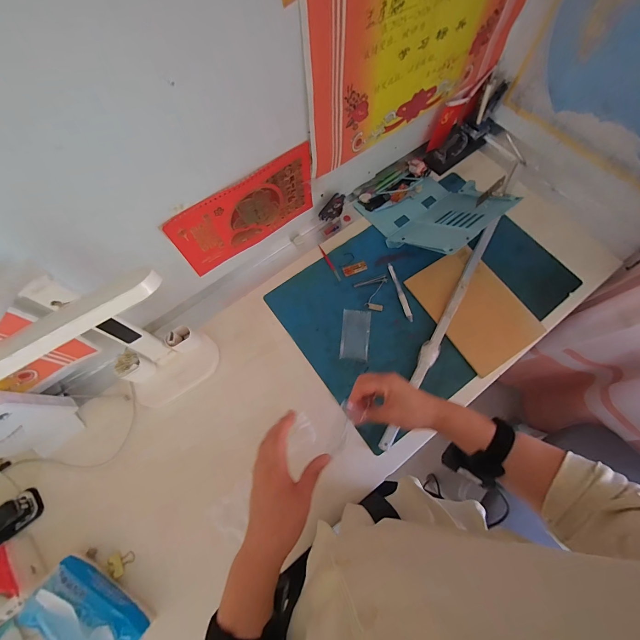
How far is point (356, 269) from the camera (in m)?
0.674
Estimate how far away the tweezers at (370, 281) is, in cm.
66.0
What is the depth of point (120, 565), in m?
0.487
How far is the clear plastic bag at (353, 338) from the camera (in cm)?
62.2
